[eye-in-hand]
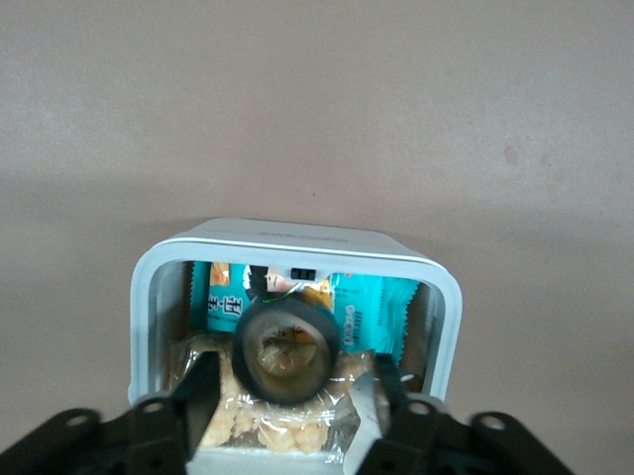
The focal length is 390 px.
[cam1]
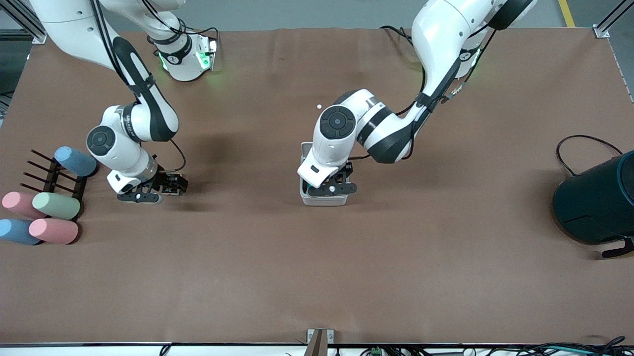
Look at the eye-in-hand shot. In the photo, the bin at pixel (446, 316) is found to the right of the gripper.
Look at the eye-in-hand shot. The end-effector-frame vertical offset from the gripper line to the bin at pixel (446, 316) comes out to 2.8 cm up.
